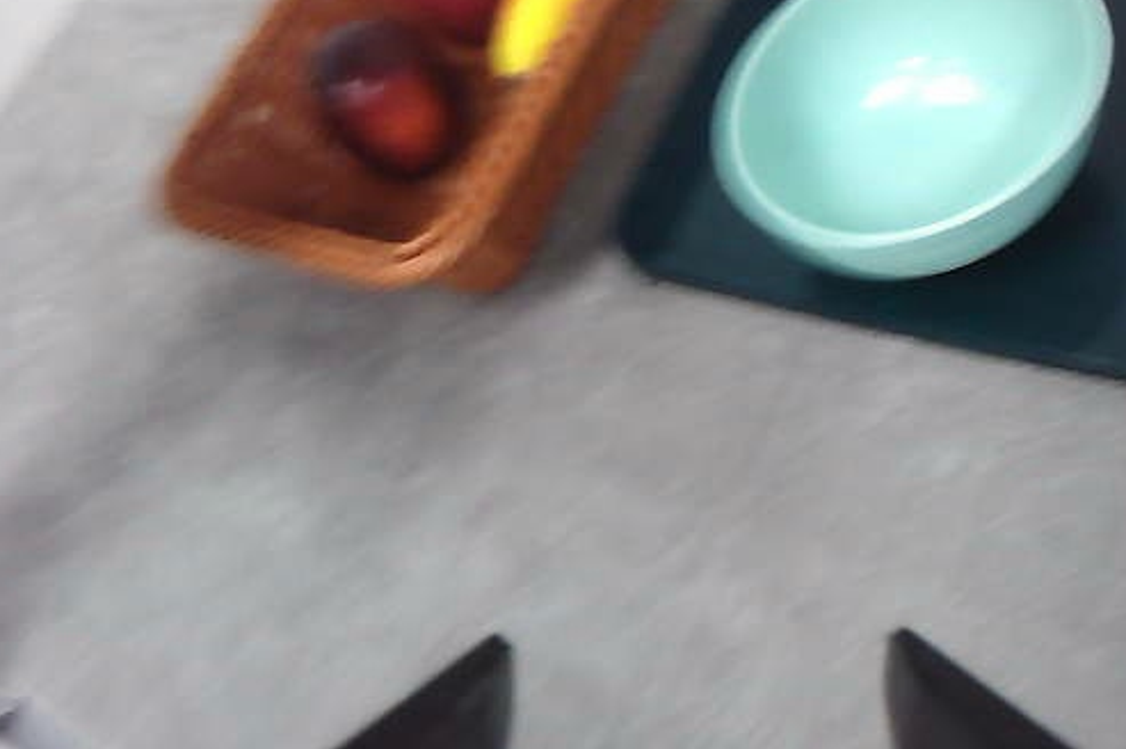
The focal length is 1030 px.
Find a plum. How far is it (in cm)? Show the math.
Pixel: (389, 101)
Opposite edges: (336, 135), (432, 61)
Apparent size = sqrt((432 - 336)**2 + (135 - 61)**2) = 121 px
Physical size ~ 5.2 cm
Depth = focal length * physical size / apparent size = 1030 * 5.2 / 121 = 44.3 cm
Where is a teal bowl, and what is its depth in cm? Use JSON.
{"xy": [907, 113], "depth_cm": 37.7}
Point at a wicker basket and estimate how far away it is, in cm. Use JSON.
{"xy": [256, 176], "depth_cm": 48.4}
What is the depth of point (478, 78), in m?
0.49
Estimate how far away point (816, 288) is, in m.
0.37
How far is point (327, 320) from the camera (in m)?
0.47
